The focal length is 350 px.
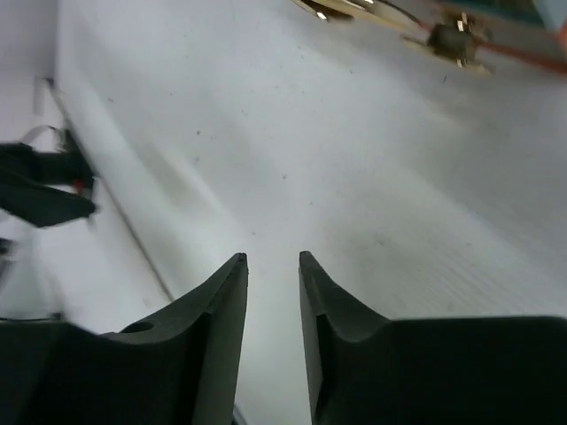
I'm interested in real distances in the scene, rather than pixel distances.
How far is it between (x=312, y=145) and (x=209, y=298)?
17.2cm

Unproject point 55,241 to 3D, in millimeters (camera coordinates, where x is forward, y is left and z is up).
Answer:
(938, 622, -71)

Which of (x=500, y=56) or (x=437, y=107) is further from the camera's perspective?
(x=437, y=107)

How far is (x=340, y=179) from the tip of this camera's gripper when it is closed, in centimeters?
10.3

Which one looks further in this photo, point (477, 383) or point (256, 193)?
point (256, 193)

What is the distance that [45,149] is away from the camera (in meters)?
0.874

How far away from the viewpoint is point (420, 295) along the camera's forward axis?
0.203 meters

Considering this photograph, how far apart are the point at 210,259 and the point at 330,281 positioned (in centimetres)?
27.4

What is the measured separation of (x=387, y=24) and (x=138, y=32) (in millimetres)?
349

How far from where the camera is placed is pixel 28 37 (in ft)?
2.452

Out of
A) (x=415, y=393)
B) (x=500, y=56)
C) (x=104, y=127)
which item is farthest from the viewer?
(x=104, y=127)

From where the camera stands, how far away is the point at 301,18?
0.237m

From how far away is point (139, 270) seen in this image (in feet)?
1.686

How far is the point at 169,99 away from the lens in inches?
15.10

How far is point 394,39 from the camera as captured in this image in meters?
0.193

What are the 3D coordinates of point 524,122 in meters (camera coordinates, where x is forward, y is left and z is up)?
(0.156, -0.108, 0.042)

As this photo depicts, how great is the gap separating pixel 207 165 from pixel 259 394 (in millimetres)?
228

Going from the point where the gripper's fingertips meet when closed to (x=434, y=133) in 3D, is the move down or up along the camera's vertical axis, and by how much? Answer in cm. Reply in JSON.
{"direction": "up", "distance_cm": 6.3}

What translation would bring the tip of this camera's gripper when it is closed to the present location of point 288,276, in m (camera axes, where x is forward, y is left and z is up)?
(0.133, -0.008, -0.030)

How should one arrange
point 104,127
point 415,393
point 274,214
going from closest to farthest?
point 415,393 → point 274,214 → point 104,127

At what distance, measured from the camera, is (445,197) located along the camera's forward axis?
18.5cm

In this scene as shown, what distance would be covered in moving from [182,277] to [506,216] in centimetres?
34.6

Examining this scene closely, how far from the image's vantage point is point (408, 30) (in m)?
0.183

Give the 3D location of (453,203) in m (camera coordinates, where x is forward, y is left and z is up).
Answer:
(0.183, -0.088, 0.006)

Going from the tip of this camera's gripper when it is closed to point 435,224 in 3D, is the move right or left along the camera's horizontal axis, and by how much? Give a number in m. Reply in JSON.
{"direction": "right", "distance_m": 0.087}

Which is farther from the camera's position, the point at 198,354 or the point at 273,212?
the point at 273,212

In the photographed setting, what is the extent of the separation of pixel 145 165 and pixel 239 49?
0.228m
